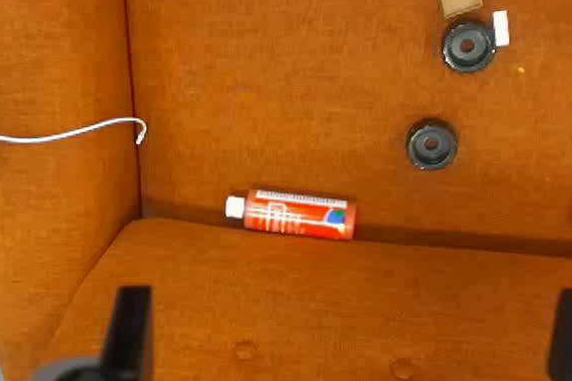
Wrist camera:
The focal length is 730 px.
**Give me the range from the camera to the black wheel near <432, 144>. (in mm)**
That's 904 millimeters.

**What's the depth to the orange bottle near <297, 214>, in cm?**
It's 95.8 centimeters away.

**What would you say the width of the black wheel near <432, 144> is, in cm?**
About 6.1 centimeters across.

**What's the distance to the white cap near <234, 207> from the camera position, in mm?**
988 millimeters, roughly.

